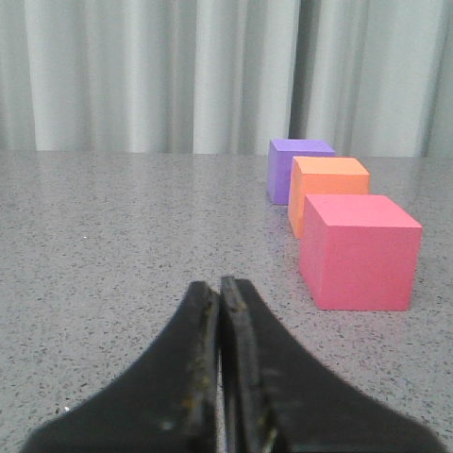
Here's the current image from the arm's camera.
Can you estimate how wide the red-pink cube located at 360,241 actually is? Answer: 8.1 cm.
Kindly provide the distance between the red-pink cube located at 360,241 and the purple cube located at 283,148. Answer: 21.7 cm.
